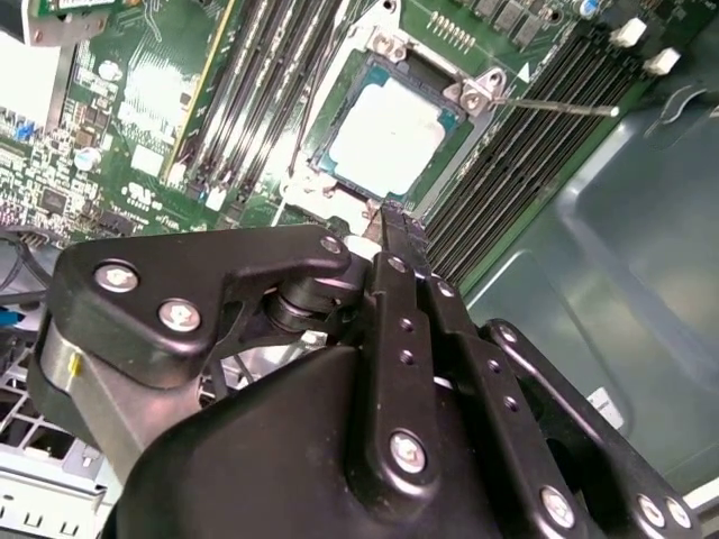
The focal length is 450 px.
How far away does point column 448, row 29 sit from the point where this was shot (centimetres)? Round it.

Approximately 19 centimetres.

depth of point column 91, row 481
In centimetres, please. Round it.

23 centimetres.

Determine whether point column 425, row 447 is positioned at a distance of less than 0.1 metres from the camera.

yep

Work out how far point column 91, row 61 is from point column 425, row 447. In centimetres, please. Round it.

Looks like 21 centimetres.

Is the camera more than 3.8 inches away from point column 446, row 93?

yep

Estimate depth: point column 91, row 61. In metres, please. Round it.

Depth: 0.19 metres.

